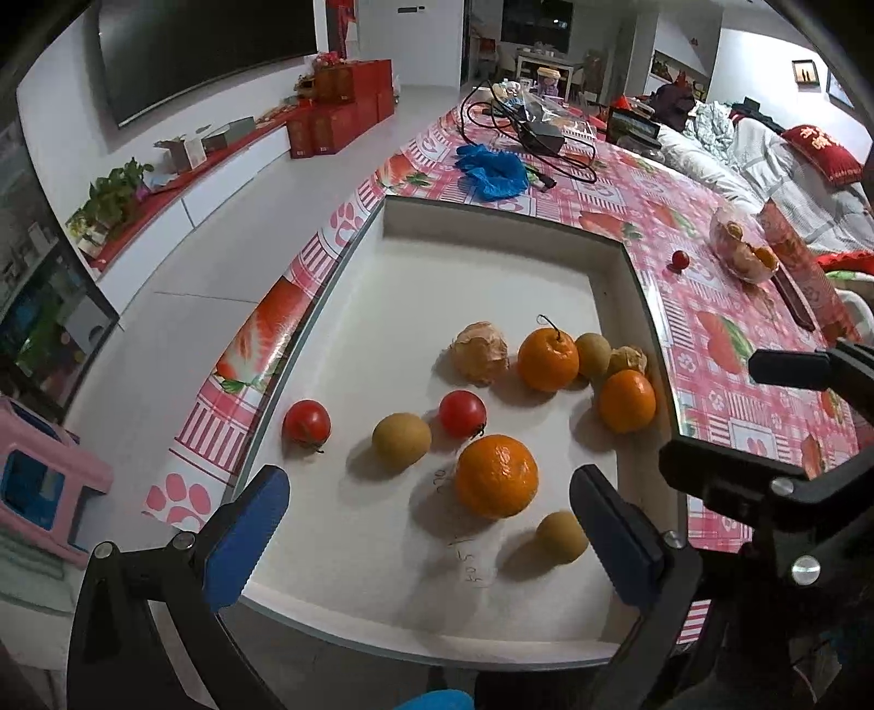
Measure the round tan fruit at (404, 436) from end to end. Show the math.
Real span ≈ 2.7 cm
Opposite edges: (378, 454), (425, 423)
Apparent span = √((425 − 378)² + (454 − 423)²) = 56 px
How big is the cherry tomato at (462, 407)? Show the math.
Real span ≈ 2.3 cm
Opposite edges: (462, 390), (462, 437)
Apparent span = 437 − 390 = 47 px
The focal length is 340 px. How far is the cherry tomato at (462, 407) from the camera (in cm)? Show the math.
Depth = focal length × real span ÷ apparent span = 340 × 2.3 ÷ 47 = 16.6 cm
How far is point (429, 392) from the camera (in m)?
0.19
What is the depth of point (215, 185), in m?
1.20
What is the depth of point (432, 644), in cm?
10.9
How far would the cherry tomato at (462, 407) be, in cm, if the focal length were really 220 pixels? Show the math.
Depth = focal length × real span ÷ apparent span = 220 × 2.3 ÷ 47 = 10.8 cm
